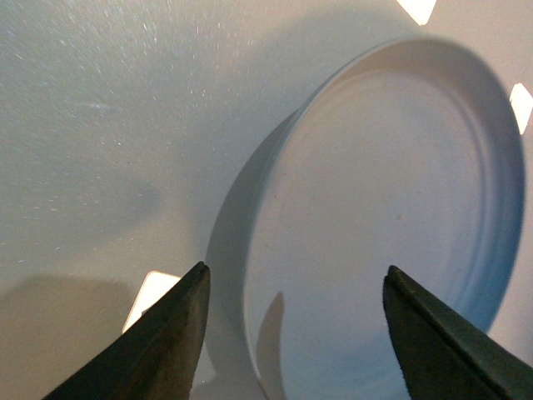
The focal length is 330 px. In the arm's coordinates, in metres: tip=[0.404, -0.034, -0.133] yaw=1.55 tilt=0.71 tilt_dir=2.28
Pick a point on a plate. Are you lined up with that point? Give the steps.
Plate: pixel (396, 168)
Where the gripper would land if it went straight down: (227, 247)
Offset right in the picture: about 0.091 m
Offset up in the picture: about 0.036 m
Picture right, in the arm's axes = (cos(yaw), sin(yaw)) = (cos(1.55), sin(1.55)) = (0.021, 1.000)
Picture up, in the arm's axes = (-sin(yaw), cos(yaw)) = (-1.000, 0.021)
Move = offset right * picture right + offset up * picture up = 0.091 * (0.021, 1.000) + 0.036 * (-1.000, 0.021) = (-0.034, 0.092) m
Goal = tip + move = (0.404, -0.034) + (-0.034, 0.092) = (0.370, 0.058) m
Distance to move = sqrt((-0.034)^2 + 0.092^2) = 0.098 m
Lined up (within 0.02 m)? 0.098 >= 0.02, so no
